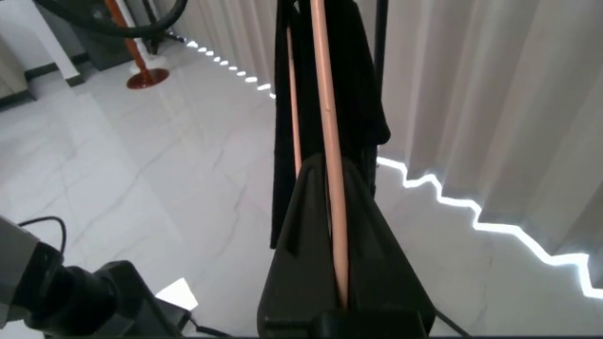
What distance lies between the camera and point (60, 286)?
0.36 metres

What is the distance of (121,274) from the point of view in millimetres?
455

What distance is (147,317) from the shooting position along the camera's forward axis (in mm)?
429

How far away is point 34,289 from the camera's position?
0.34 metres

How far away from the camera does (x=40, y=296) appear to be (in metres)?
0.34
